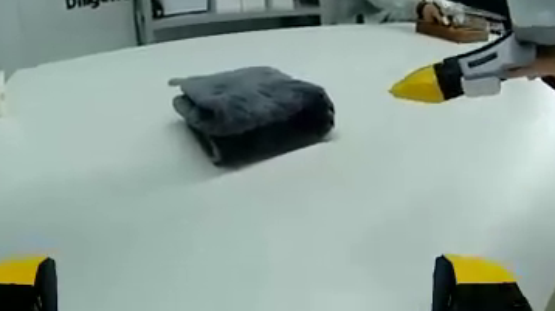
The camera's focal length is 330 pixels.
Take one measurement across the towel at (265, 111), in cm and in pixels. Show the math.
Actual size ~ 18.2 cm
Opposite edges: (188, 124), (331, 101)
Size in pixels = sqrt((331 - 188)**2 + (124 - 101)**2) = 145 px
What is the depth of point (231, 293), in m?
0.216
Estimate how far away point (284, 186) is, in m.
0.337
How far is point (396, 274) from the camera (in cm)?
21.5
